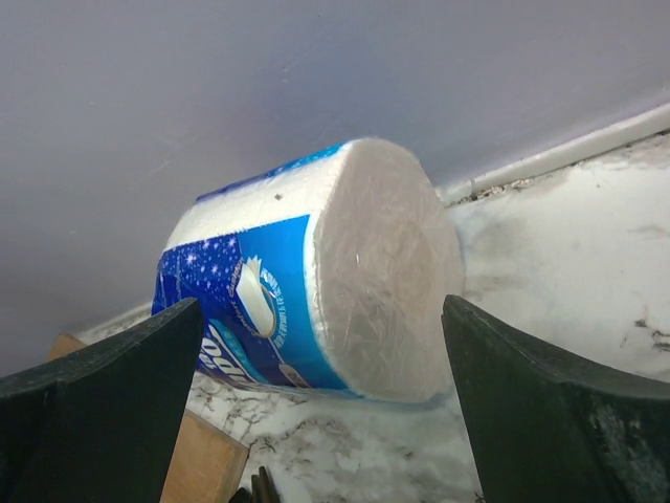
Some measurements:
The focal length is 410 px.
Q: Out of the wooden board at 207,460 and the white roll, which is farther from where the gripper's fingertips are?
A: the wooden board
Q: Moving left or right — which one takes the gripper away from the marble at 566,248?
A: left
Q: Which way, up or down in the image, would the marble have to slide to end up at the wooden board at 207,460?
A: down
